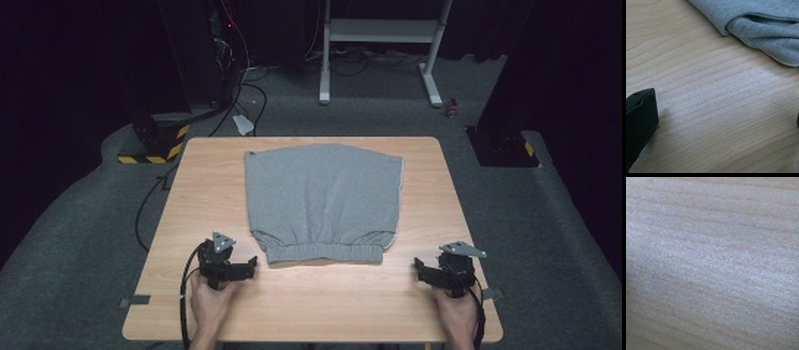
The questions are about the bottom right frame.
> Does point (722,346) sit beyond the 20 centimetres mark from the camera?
no
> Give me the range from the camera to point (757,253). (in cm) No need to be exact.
11 centimetres
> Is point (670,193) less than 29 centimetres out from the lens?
yes
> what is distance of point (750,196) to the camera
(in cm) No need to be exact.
12 centimetres
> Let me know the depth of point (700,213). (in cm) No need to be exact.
11 centimetres
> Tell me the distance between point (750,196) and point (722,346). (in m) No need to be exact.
0.05 metres
